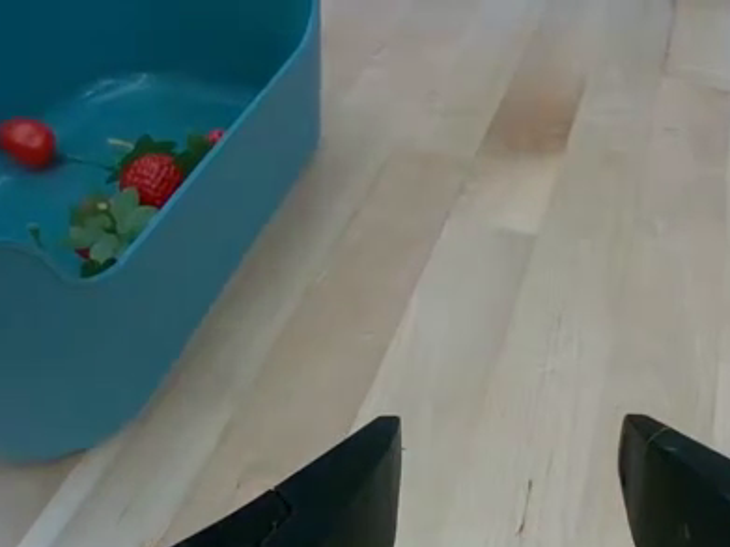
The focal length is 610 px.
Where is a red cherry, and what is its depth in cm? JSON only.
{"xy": [27, 140], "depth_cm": 31.1}
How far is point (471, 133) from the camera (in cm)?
35.8
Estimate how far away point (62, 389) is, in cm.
19.9
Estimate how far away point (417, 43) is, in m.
0.416
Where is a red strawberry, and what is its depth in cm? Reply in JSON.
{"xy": [152, 174], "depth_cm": 28.2}
